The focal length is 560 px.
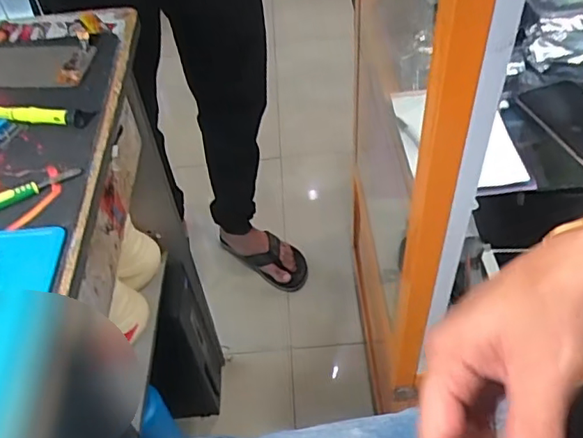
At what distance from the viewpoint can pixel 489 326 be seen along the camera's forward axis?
248 millimetres

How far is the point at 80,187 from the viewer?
0.431m

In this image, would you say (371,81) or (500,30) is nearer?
(500,30)

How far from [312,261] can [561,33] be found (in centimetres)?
71.5

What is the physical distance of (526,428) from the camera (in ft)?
0.732

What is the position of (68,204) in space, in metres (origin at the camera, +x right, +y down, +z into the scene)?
(-0.167, -0.010, 0.418)

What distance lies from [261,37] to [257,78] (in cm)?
7.0

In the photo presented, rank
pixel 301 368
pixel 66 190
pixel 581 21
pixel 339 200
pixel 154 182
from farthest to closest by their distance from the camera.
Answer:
pixel 339 200, pixel 301 368, pixel 154 182, pixel 581 21, pixel 66 190

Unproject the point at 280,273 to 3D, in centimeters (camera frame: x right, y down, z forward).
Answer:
(-2.5, 12.3, 122.8)

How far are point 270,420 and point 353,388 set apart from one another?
0.180 m

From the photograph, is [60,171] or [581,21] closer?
[60,171]

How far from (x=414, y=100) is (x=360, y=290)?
63.4 cm

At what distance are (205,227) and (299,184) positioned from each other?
0.296 m

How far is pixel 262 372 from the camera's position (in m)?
1.096

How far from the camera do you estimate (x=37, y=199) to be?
0.422m

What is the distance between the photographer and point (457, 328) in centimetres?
25.7

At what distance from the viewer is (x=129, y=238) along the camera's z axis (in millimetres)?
741

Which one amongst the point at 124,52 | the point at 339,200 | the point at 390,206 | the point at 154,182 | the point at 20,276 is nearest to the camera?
the point at 20,276

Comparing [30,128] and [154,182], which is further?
[154,182]

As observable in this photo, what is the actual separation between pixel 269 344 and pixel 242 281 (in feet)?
0.514

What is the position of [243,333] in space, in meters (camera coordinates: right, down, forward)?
(-0.099, 0.237, 1.134)

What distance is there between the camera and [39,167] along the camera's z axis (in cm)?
45.0

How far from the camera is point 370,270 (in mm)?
1140
